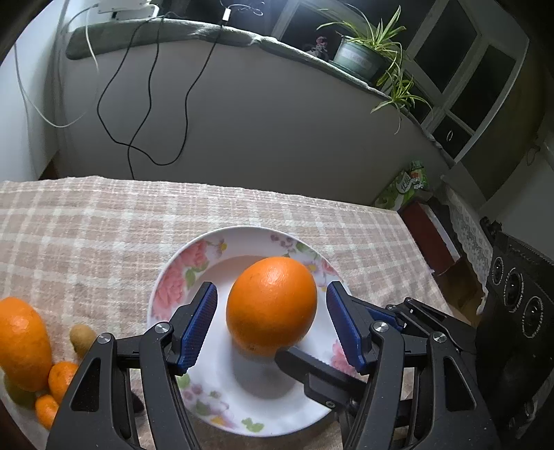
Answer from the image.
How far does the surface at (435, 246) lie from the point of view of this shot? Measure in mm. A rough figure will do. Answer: 663 millimetres
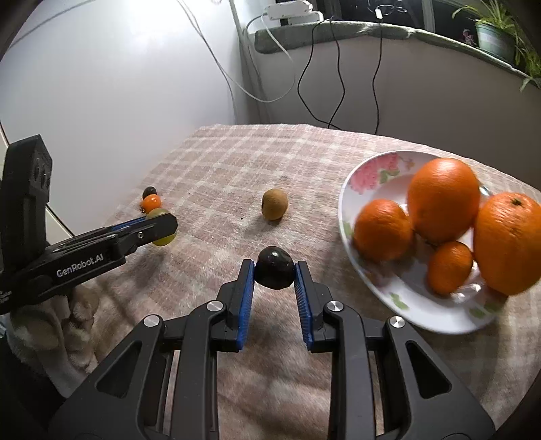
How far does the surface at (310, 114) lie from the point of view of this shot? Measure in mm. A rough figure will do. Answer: 539 millimetres
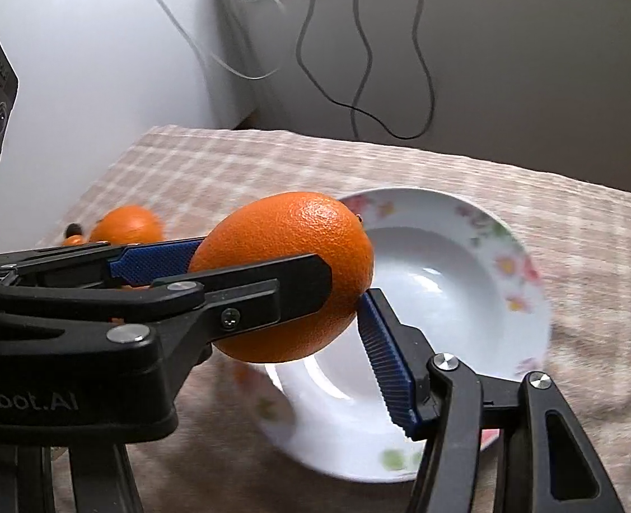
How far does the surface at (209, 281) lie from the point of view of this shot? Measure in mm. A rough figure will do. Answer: 83 millimetres
